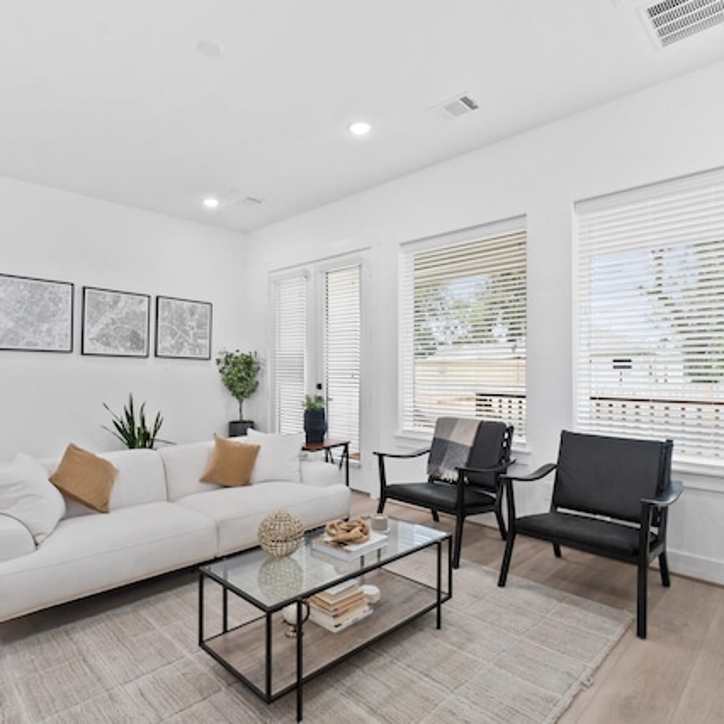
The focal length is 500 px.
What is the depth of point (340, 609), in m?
2.14
